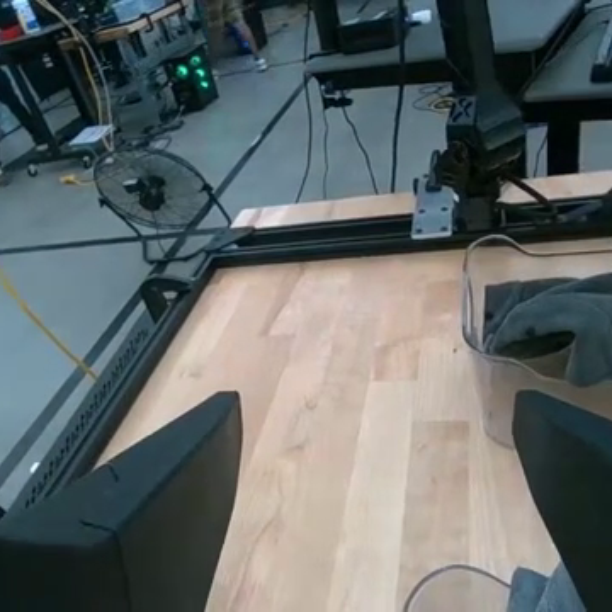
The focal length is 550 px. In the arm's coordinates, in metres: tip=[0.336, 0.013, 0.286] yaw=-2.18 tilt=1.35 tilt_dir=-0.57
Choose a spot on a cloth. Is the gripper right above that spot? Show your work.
Cloth: at (594, 322)
Going straight down, the gripper lands: below the image
Gap right in the image ≈ 0.152 m
Gap up in the image ≈ 0.239 m
Image right, in the arm's axes = (cos(yaw), sin(yaw)) = (cos(-2.18), sin(-2.18)) = (-0.572, -0.820)
Image up, in the arm's axes = (-sin(yaw), cos(yaw)) = (0.820, -0.572)
Move = gap right × image right + gap up × image up = 0.152 × (-0.572, -0.820) + 0.239 × (0.820, -0.572) = (0.109, -0.261) m
Goal = tip + move = (0.336, 0.013) + (0.109, -0.261) = (0.445, -0.248) m
Length of the move = √(0.109² + (-0.261)²) = 0.283 m
Lined up (within 0.02 m)? 0.283 ≥ 0.02, so no
